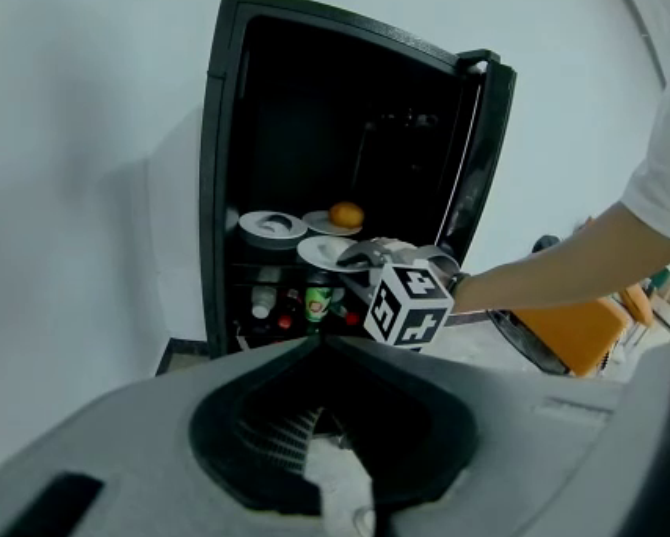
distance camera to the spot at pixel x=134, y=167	435 mm
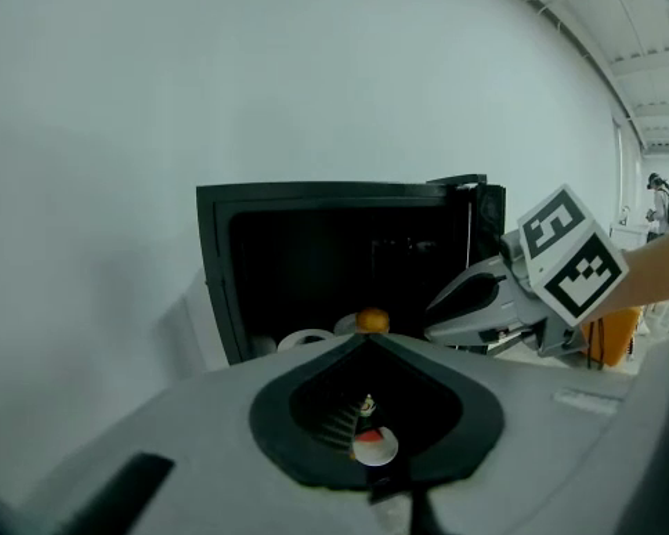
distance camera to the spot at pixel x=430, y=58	518 mm
